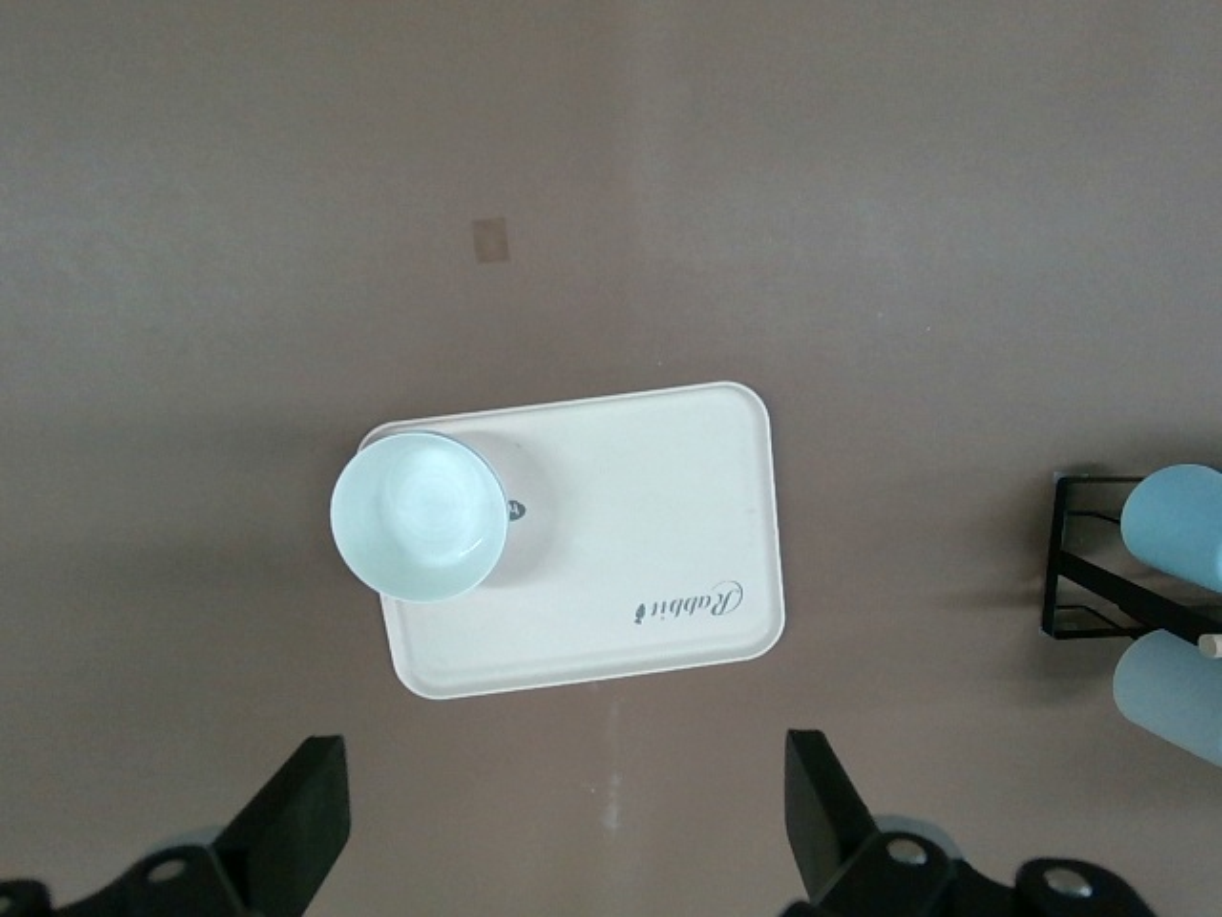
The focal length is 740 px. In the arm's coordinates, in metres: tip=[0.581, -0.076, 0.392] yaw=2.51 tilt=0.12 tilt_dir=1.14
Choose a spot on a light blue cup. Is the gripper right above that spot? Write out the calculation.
Light blue cup: at (417, 501)
Going straight down, the gripper lands at: (589, 439)
Gap right in the image: about -0.127 m
Gap up in the image: about -0.040 m
Image right, in the arm's axes = (cos(yaw), sin(yaw)) = (cos(2.51), sin(2.51)) = (-0.807, 0.590)
Image up, in the arm's axes = (-sin(yaw), cos(yaw)) = (-0.590, -0.807)
Move = gap right * image right + gap up * image up = -0.127 * (-0.807, 0.590) + (-0.040) * (-0.590, -0.807) = (0.126, -0.043) m
Target = tip + move = (0.581, -0.076) + (0.126, -0.043) = (0.707, -0.119) m
Length of the move = sqrt(0.126^2 + (-0.043)^2) = 0.133 m
Lined up (within 0.02 m)? 0.133 >= 0.02, so no
